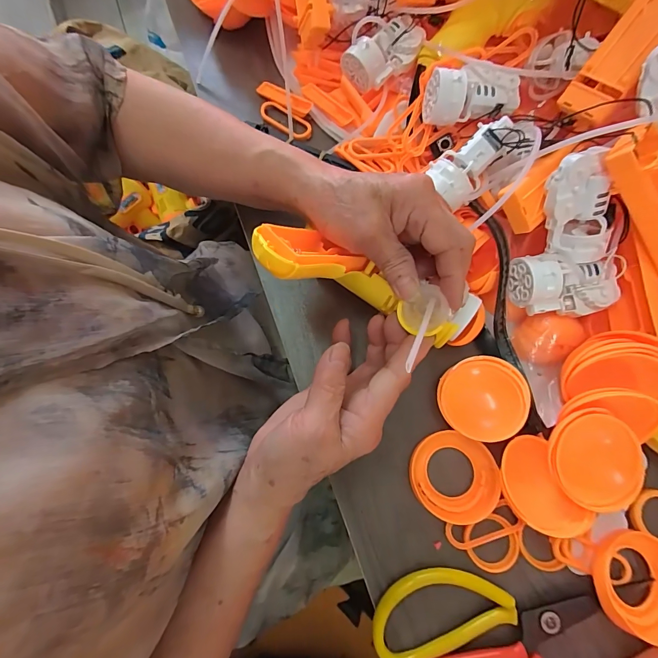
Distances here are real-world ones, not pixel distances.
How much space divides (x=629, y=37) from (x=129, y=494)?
36.6cm

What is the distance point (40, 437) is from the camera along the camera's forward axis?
14.7 cm

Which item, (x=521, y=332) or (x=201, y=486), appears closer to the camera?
(x=201, y=486)

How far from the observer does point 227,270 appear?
0.421 meters

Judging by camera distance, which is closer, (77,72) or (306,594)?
(77,72)

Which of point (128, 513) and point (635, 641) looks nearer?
point (128, 513)

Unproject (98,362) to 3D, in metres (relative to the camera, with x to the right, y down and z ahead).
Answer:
(-0.116, 0.017, 0.181)

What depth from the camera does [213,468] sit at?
23.0 cm

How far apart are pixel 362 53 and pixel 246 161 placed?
0.486 feet

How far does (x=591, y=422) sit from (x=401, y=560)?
152 millimetres

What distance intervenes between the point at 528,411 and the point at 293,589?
295mm

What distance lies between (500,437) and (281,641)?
0.420 metres

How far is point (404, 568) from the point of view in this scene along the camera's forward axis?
0.240m

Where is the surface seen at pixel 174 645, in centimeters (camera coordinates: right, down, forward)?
(-9.0, 18.3, 20.8)

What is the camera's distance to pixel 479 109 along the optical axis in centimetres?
27.0

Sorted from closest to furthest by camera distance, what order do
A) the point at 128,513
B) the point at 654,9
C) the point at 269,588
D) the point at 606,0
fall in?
the point at 128,513, the point at 654,9, the point at 606,0, the point at 269,588

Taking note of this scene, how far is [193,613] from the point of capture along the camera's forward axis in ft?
0.693

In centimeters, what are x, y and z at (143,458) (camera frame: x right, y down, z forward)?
(-9.1, 6.4, 17.7)

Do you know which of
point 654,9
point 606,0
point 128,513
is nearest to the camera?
point 128,513

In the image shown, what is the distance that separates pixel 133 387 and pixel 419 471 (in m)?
0.193

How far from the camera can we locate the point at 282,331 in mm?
288

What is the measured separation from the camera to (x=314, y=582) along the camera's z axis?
362mm

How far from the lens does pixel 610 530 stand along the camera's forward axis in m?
0.238
